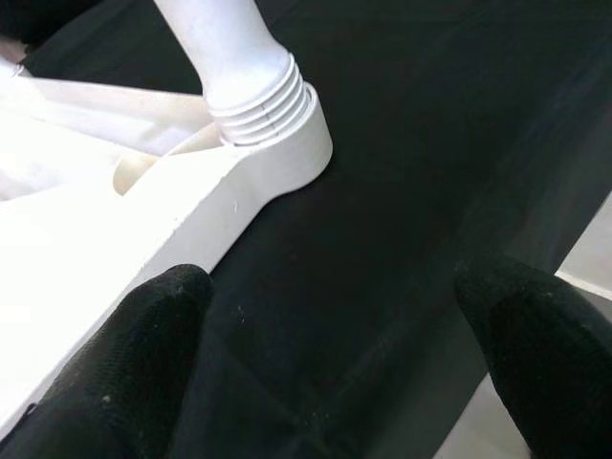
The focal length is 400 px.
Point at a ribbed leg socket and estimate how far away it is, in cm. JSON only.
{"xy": [264, 109], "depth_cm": 19.3}
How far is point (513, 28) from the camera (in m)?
0.275
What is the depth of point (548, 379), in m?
0.067
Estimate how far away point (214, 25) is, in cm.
17.2
